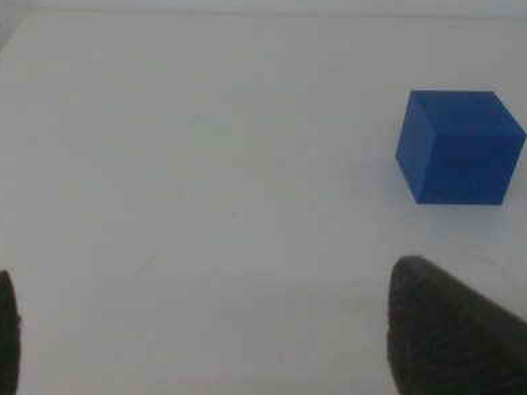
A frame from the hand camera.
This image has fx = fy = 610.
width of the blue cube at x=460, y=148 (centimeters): 7
